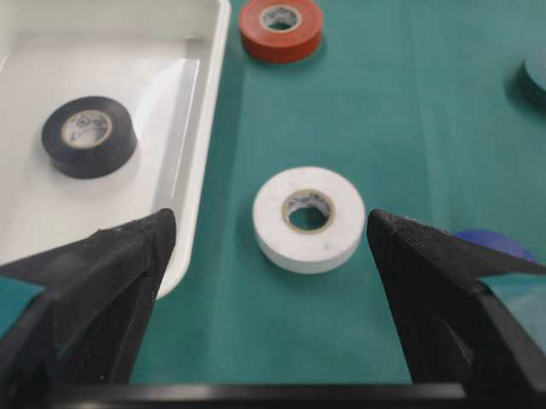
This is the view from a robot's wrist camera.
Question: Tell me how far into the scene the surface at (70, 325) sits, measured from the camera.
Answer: 9.6 cm.

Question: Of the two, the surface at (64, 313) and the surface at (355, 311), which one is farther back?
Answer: The surface at (355, 311).

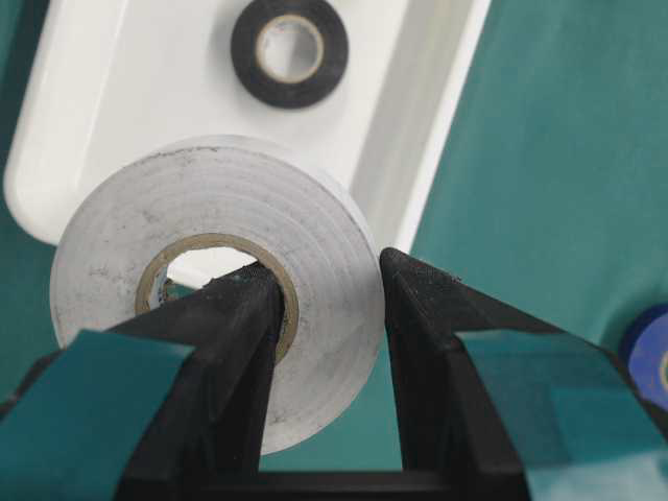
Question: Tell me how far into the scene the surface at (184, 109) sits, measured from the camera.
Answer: 39.7 cm.

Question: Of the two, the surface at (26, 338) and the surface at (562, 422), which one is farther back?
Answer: The surface at (26, 338).

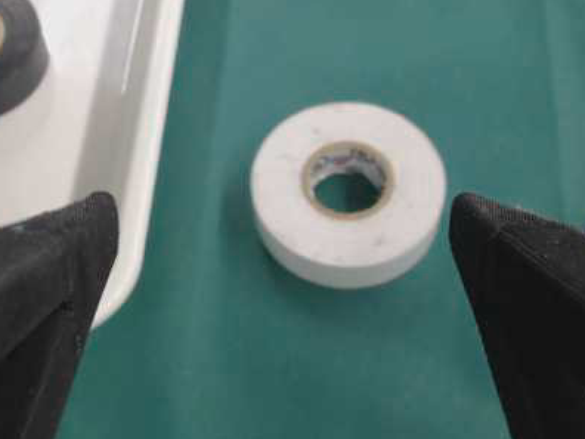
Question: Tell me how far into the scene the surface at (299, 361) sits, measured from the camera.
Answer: 35.4 cm.

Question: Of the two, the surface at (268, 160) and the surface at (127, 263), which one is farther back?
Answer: The surface at (268, 160).

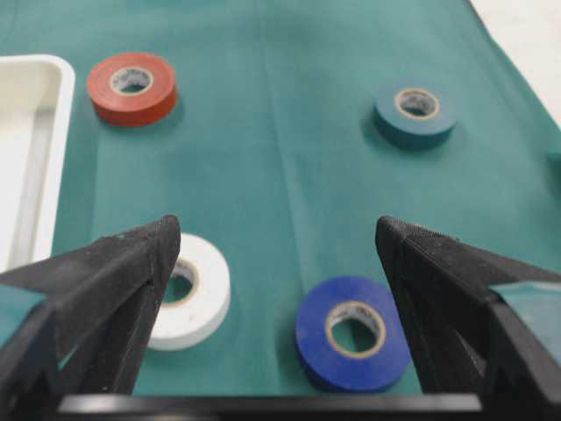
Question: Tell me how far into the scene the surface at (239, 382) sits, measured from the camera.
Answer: 34.6 cm.

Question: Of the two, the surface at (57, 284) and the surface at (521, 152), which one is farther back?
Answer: The surface at (521, 152).

